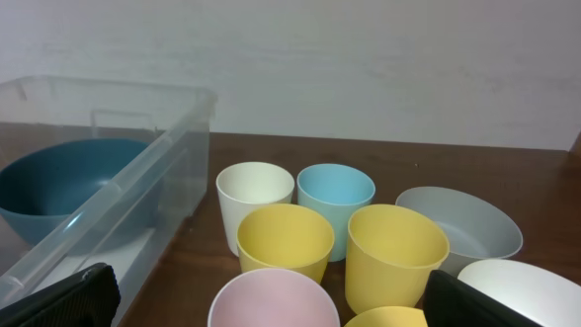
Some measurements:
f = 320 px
Input: Is the part of the blue bowl seen at (45, 184) lost if only the right half of the frame is kept?
A. yes B. no
Output: A.
Input: If the image were mirrored left to right before planning, on which side, right or left, would the blue bowl seen at (45, 184) appear?
A. left B. right
Output: B.
